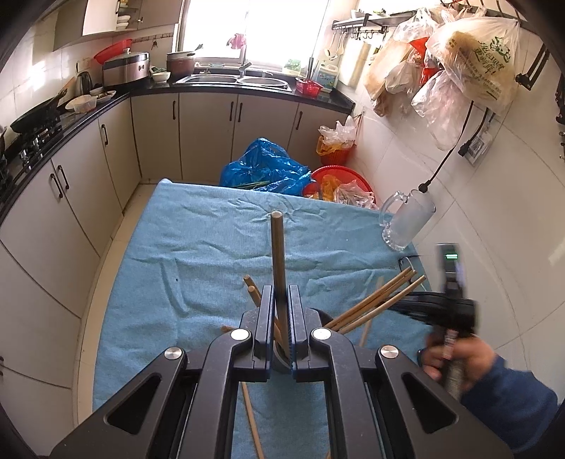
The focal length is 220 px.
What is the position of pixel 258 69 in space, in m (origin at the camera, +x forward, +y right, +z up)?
(1.333, -0.175, 1.307)

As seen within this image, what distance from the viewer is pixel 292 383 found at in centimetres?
27.3

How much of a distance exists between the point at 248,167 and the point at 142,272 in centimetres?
59.9

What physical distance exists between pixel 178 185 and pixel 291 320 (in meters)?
0.504

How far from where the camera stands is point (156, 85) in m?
0.965

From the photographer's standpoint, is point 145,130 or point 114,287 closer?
point 114,287

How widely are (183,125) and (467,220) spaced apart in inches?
59.29

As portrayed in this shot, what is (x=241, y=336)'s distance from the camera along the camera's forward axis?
0.252 ft

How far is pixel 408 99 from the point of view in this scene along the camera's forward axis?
24.43 inches

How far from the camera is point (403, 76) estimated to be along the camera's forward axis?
57.2 cm

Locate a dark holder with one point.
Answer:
[281, 360]

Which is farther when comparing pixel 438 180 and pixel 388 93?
pixel 388 93

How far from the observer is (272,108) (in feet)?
3.762

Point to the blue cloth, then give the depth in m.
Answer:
(198, 247), 0.393 m

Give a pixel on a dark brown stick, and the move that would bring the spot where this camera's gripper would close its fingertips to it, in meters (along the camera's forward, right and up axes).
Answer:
(277,254), offset (-0.017, -0.001, 0.025)

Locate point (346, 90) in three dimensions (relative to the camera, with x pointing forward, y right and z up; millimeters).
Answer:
(1208, 456, 998)

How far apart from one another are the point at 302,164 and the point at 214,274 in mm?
1273

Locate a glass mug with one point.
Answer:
(406, 226)

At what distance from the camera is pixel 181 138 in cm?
122.7

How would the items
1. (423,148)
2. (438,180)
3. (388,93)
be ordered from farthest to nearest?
1. (388,93)
2. (423,148)
3. (438,180)

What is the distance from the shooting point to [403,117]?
0.715 metres
